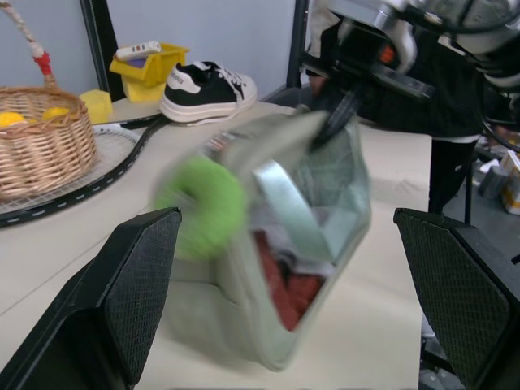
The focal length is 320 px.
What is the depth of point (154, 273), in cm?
8.0
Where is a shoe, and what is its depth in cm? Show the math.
Position in the image: (203, 85)
Edges: (208, 61), (208, 123)
Span in pixels = 123 - 61 = 62 px
Real span ≈ 13.6 cm
Depth = focal length · real span / span in pixels = 320 · 13.6 / 62 = 70.2 cm
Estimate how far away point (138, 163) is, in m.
0.554
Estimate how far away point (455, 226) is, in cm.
7.6
